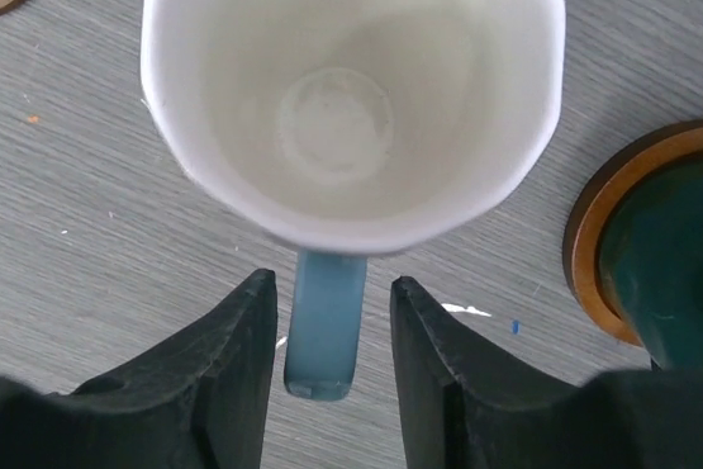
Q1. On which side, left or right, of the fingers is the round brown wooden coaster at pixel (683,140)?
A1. right

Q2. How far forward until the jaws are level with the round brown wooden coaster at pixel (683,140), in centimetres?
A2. around 8.5 cm

